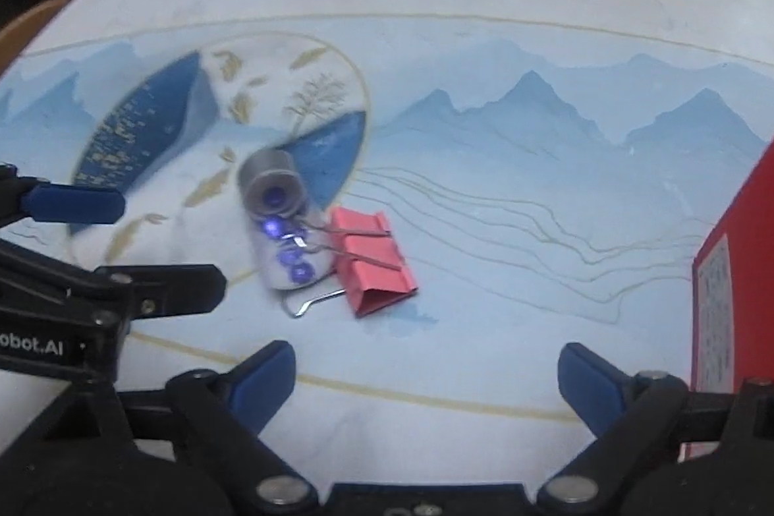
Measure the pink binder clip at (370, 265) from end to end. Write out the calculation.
Actual size ≈ 5.4 cm
Opposite edges: (344, 208), (388, 305)
Apparent size = √((388 − 344)² + (305 − 208)²) = 107 px
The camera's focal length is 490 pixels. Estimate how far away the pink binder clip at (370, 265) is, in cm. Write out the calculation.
Distance = focal length × actual size ÷ apparent size = 490 × 5.4 ÷ 107 = 24.7 cm
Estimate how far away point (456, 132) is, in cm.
30.4
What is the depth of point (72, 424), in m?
0.067
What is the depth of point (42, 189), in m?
0.174
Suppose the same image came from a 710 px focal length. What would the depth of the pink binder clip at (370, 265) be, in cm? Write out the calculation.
Distance = focal length × actual size ÷ apparent size = 710 × 5.4 ÷ 107 = 35.8 cm
